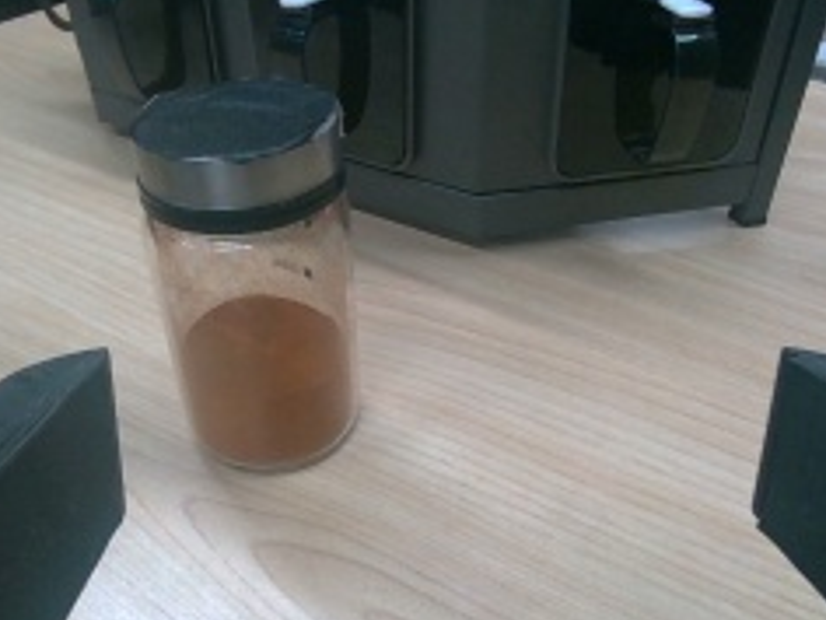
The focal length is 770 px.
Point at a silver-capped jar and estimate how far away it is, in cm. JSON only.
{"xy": [236, 138], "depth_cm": 22.0}
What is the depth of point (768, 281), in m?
0.370
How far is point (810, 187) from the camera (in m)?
0.442
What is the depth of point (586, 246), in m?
0.400
